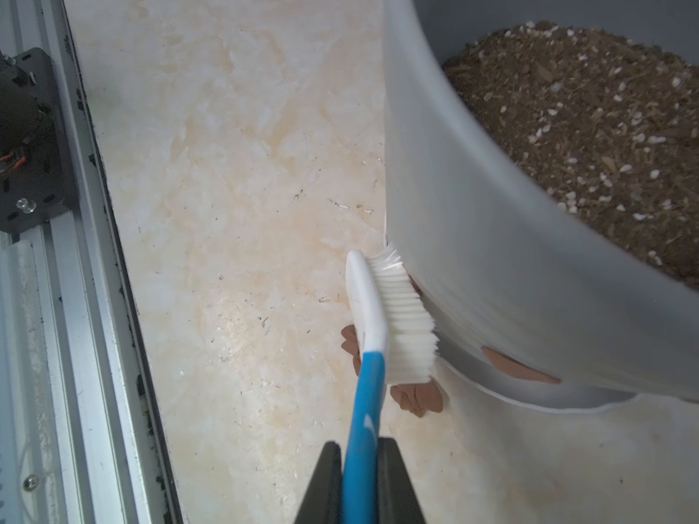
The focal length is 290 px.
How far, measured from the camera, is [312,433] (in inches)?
7.87

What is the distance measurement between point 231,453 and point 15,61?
0.45 meters

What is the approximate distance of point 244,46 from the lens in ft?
1.05

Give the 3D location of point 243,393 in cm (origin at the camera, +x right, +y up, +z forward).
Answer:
(-7.8, -9.1, 21.4)

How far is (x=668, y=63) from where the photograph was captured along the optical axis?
14.0 centimetres

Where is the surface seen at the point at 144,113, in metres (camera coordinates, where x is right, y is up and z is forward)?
(-0.208, 0.140, 0.309)

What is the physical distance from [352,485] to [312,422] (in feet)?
0.49

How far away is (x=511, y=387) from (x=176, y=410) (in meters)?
0.24

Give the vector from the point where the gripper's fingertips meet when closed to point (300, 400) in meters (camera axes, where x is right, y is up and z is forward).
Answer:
(-0.037, -0.038, 0.115)

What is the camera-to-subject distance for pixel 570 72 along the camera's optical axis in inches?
5.70

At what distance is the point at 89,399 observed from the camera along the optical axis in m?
0.23

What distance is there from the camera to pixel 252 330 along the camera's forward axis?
22.7 centimetres

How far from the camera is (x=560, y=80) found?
14.4 cm

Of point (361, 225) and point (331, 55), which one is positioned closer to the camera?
point (361, 225)

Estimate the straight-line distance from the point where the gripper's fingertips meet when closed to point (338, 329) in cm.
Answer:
12.7

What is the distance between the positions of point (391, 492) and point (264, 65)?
350mm

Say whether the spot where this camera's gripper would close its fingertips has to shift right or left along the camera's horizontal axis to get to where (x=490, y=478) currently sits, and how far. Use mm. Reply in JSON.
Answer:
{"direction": "right", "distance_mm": 87}

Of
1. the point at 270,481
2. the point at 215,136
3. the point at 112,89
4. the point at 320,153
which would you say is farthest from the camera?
the point at 112,89

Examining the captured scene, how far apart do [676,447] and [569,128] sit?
19.5cm

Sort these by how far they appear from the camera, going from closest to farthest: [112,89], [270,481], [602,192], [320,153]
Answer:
1. [602,192]
2. [270,481]
3. [320,153]
4. [112,89]

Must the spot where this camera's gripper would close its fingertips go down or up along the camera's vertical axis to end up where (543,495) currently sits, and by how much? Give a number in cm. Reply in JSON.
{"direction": "down", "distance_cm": 8.0}

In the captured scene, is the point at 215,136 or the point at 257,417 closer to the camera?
the point at 257,417

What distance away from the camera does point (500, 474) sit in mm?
179

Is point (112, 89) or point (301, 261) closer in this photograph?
point (301, 261)

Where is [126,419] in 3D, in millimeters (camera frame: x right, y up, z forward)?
(-168, -111, 218)

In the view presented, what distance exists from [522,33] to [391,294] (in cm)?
14.3

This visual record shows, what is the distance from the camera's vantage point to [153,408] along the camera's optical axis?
22.1 centimetres
